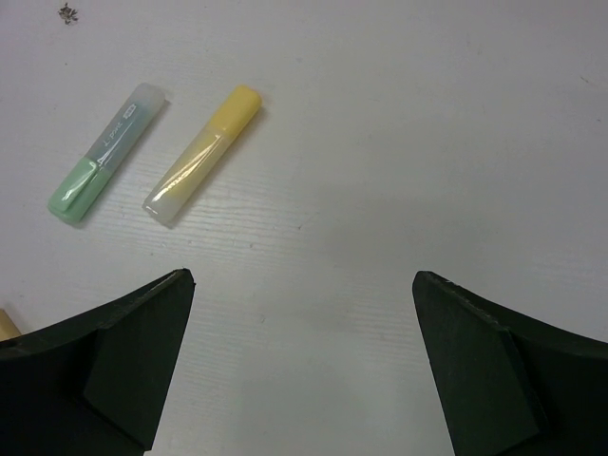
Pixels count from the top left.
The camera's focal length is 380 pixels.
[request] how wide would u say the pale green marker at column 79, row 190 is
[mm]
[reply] Looks like 22 mm.
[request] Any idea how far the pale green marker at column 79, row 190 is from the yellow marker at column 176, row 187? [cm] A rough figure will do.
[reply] Looks like 7 cm.
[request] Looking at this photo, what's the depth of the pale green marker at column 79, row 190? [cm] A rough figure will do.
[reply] 26 cm or so.
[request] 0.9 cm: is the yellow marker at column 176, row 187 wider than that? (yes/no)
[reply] yes
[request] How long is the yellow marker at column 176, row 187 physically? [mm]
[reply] It measures roughly 116 mm.
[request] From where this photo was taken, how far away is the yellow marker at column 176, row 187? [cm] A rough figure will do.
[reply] Somewhere near 26 cm.
